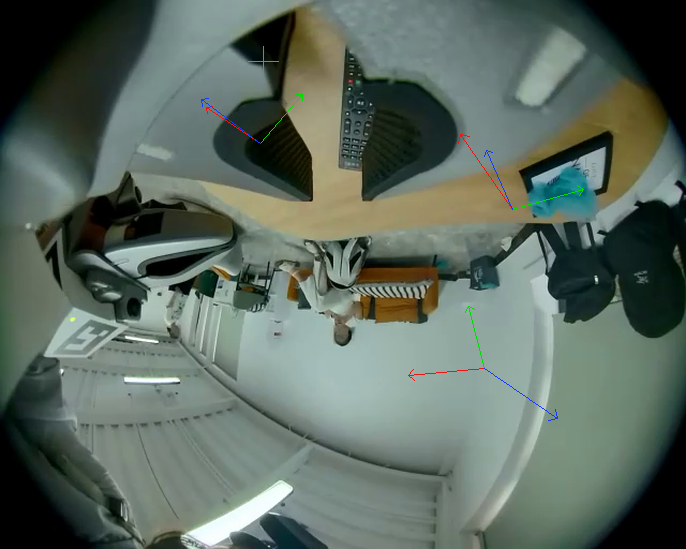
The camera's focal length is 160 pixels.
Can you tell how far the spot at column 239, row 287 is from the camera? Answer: 2.19 m
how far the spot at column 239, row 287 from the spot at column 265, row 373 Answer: 1.64 m
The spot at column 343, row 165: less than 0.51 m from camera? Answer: yes
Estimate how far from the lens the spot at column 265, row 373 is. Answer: 2.54 m
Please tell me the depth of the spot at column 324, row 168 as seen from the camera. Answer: 0.26 m
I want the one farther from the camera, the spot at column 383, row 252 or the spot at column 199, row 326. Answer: the spot at column 199, row 326
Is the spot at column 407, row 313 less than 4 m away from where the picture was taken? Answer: yes
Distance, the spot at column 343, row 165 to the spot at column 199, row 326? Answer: 6.08 m
